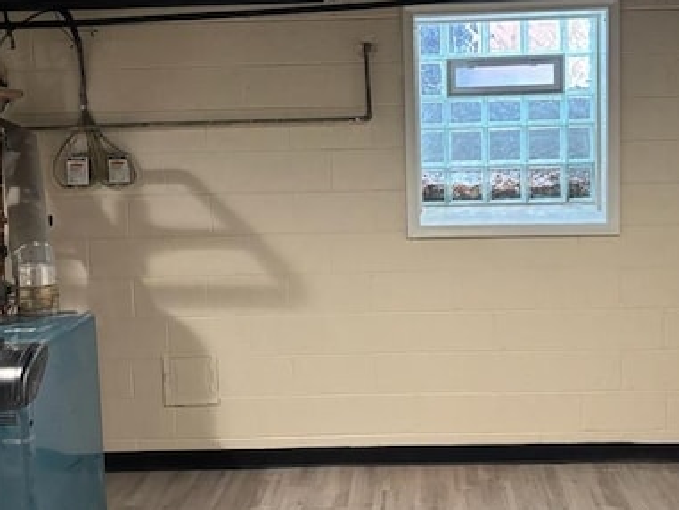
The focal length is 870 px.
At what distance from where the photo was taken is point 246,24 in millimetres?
3892

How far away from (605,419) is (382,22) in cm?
208

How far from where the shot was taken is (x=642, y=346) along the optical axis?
3.91 m

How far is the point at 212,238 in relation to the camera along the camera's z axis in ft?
13.2

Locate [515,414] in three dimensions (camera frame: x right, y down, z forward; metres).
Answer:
(0.82, 0.74, 4.02)

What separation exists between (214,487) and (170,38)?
6.63ft

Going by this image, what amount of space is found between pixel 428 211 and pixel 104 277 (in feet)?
5.01

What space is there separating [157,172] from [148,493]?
1.43 m

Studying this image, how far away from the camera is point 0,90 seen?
310cm

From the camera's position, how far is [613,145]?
3.79 metres

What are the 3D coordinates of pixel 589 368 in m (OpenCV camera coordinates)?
(1.14, 0.52, 3.95)

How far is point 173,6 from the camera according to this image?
387 centimetres

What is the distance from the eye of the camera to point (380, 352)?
13.2 feet

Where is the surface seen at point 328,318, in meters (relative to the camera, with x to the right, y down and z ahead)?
(-0.05, 0.29, 4.03)

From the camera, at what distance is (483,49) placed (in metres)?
3.94

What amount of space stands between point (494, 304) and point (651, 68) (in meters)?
1.26

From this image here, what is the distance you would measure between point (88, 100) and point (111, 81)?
0.44 ft

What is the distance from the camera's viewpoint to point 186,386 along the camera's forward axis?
4.12 meters
